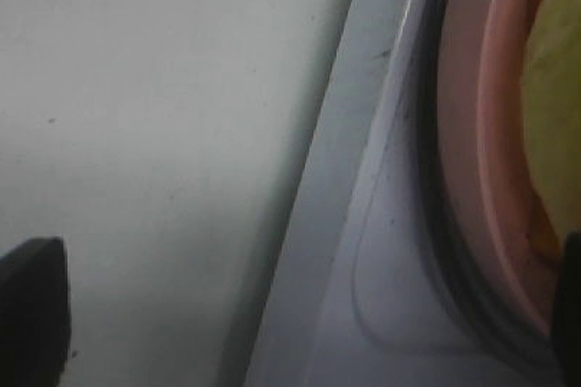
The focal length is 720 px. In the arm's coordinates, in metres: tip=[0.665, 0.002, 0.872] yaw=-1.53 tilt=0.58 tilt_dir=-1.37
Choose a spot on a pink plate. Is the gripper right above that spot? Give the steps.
Pink plate: at (493, 223)
Where the gripper would land: (86, 109)
Gap right in the image ≈ 0.093 m
Gap up in the image ≈ -0.029 m
Image right, in the arm's axes = (cos(yaw), sin(yaw)) = (cos(-1.53), sin(-1.53)) = (0.041, -0.999)
Image up, in the arm's axes = (-sin(yaw), cos(yaw)) = (0.999, 0.041)
Move = gap right * image right + gap up * image up = 0.093 * (0.041, -0.999) + (-0.029) * (0.999, 0.041) = (-0.025, -0.094) m
Target = tip + move = (0.665, 0.002) + (-0.025, -0.094) = (0.640, -0.092) m
Distance to move = sqrt((-0.025)^2 + (-0.094)^2) = 0.097 m
Lined up (within 0.02 m)? 0.097 >= 0.02, so no
